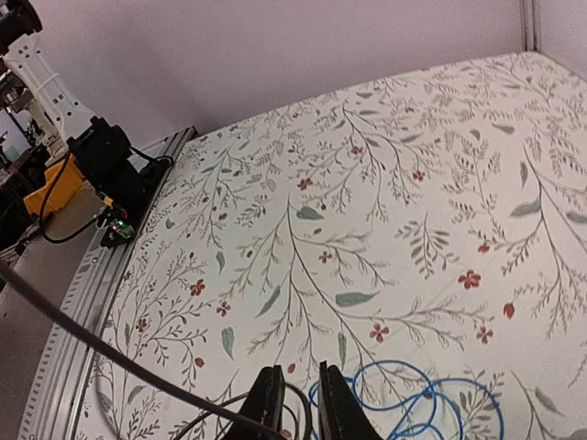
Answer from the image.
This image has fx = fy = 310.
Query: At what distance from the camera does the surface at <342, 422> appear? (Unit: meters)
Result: 0.061 meters
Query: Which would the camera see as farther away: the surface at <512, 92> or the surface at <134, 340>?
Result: the surface at <512, 92>
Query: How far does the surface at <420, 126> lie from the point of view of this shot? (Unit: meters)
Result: 0.354 meters
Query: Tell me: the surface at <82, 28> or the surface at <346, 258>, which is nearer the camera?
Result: the surface at <346, 258>
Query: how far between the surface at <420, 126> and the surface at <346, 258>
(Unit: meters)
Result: 0.206 meters
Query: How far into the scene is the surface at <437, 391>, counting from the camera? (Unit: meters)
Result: 0.163 meters
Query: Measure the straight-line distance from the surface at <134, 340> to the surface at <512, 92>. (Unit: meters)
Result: 0.562 meters
